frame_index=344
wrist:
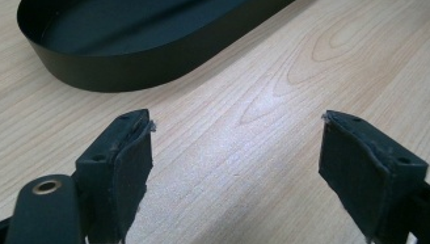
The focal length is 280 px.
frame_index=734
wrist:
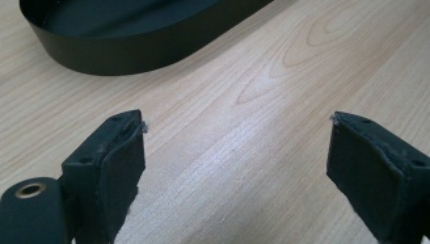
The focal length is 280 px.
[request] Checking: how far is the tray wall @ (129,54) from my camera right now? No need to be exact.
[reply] It's about 18 cm away.
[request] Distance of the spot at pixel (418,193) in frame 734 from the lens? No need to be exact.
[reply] It's 7 cm away.
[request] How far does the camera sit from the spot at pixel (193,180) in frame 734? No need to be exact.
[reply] Close to 14 cm.
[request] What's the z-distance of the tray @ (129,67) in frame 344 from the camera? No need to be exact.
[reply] The camera is 17 cm from the tray @ (129,67) in frame 344.
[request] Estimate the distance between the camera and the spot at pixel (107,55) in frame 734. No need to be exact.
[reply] Maybe 17 cm.
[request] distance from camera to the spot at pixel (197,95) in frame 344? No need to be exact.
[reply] Its depth is about 18 cm.
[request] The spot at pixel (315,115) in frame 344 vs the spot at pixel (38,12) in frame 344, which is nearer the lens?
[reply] Looks like the spot at pixel (315,115) in frame 344.
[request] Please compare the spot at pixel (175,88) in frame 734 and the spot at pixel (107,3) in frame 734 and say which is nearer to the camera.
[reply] Looks like the spot at pixel (175,88) in frame 734.
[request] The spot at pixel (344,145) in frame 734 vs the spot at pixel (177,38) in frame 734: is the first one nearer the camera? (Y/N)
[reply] Y
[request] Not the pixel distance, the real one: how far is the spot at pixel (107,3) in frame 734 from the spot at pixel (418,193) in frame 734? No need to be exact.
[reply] Approximately 26 cm.
